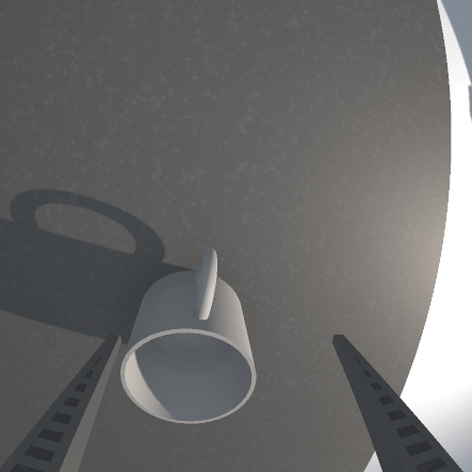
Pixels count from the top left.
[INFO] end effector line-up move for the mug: Left by 3 centimetres, down by 12 centimetres
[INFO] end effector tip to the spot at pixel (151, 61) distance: 20 centimetres
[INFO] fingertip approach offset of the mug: 12 centimetres
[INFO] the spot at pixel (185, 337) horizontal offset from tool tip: Left by 3 centimetres
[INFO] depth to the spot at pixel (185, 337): 28 centimetres
